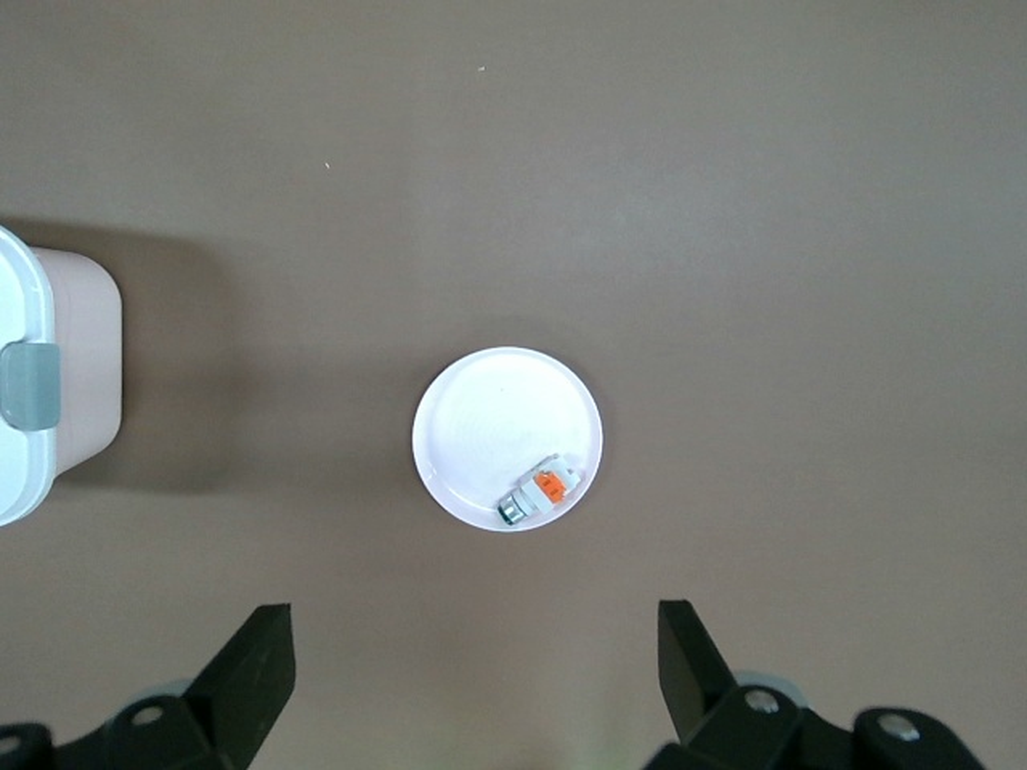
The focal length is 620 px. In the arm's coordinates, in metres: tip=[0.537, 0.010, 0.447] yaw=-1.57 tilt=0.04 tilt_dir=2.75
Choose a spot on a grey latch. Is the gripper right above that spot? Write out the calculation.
Grey latch: at (29, 364)
Where the gripper would land: (508, 377)
Offset right in the picture ≈ -0.338 m
Offset up in the picture ≈ 0.038 m
Picture right, in the arm's axes = (cos(yaw), sin(yaw)) = (cos(-1.57), sin(-1.57)) = (0.001, -1.000)
Picture up, in the arm's axes = (-sin(yaw), cos(yaw)) = (1.000, 0.001)
Move = offset right × picture right + offset up × picture up = -0.338 × (0.001, -1.000) + 0.038 × (1.000, 0.001) = (0.038, 0.338) m
Target = tip + move = (0.537, 0.010) + (0.038, 0.338) = (0.575, 0.348) m
Length of the move = √(0.038² + 0.338²) = 0.340 m
Lined up (within 0.02 m)? 0.340 ≥ 0.02, so no
